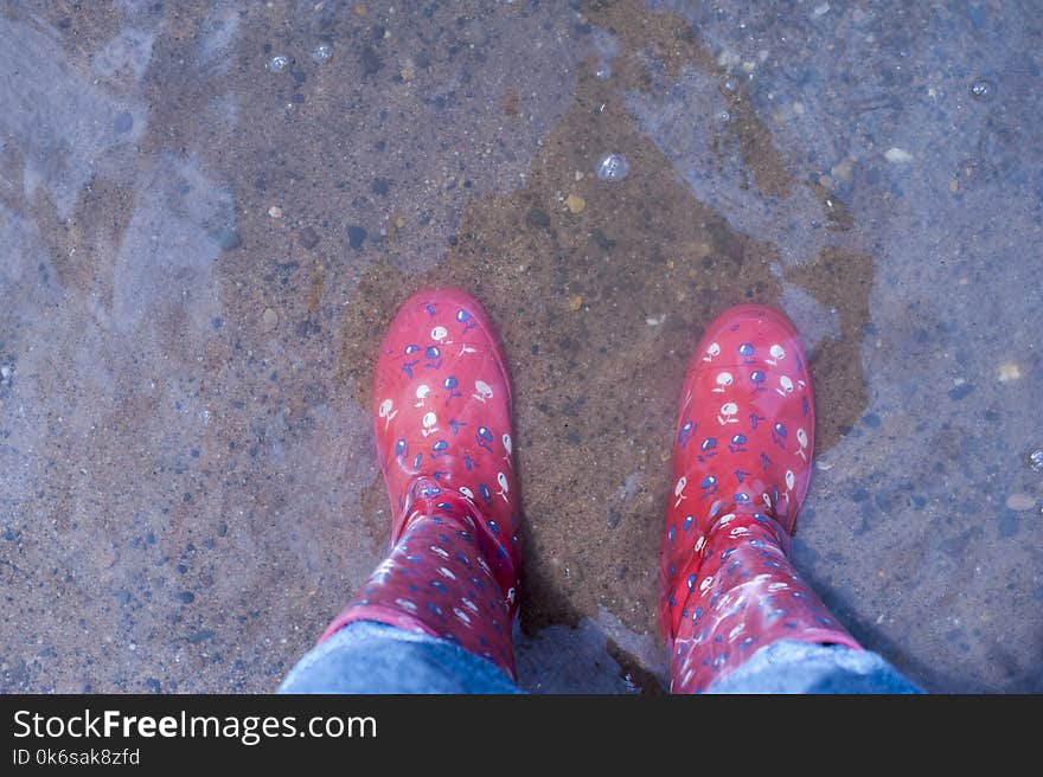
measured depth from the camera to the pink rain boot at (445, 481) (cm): 75.2
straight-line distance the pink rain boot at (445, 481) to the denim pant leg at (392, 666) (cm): 24.1
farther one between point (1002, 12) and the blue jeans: point (1002, 12)
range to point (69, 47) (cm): 79.6
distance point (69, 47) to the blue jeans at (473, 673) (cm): 62.1
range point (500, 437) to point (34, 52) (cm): 50.4
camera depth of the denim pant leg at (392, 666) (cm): 52.5
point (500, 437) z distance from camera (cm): 77.4
